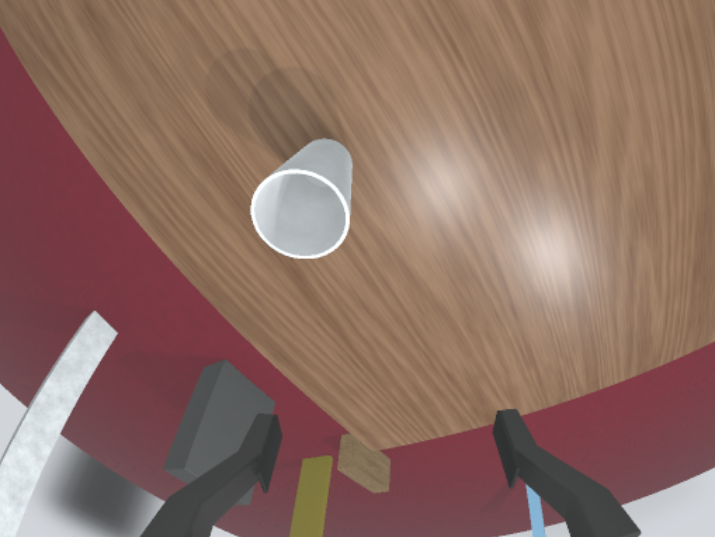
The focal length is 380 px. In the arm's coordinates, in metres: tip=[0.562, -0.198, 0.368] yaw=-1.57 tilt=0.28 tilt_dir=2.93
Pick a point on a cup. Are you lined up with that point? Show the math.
Cup: pixel (306, 201)
Where the gripper would land: (399, 150)
Offset right in the image ≈ -0.087 m
Offset up in the image ≈ -0.037 m
Image right, in the arm's axes = (cos(yaw), sin(yaw)) = (cos(-1.57), sin(-1.57)) = (0.001, -1.000)
Image up, in the arm's axes = (-sin(yaw), cos(yaw)) = (1.000, 0.001)
Move = offset right × image right + offset up × image up = -0.087 × (0.001, -1.000) + (-0.037) × (1.000, 0.001) = (-0.037, 0.087) m
New position = tip + move = (0.562, -0.198) + (-0.037, 0.087) = (0.525, -0.111) m
Distance to move = √((-0.037)² + 0.087²) = 0.095 m
Lined up (within 0.02 m)? 0.095 ≥ 0.02, so no
